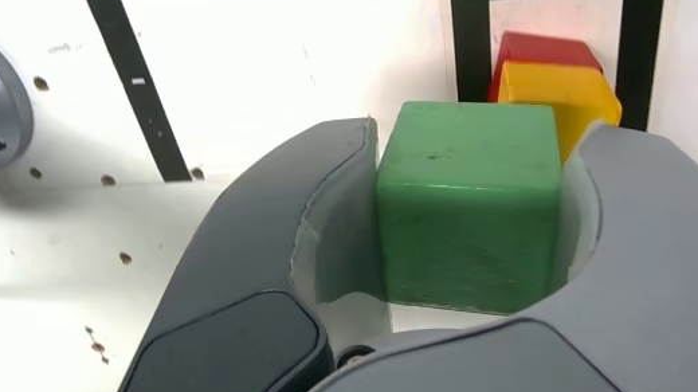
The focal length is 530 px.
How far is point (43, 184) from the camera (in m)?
0.35
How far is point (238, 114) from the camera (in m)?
0.30
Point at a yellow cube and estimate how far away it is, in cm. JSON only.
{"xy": [577, 91], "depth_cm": 19.8}
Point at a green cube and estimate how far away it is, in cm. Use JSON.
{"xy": [501, 242], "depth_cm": 11.5}
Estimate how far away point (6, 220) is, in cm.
37.3
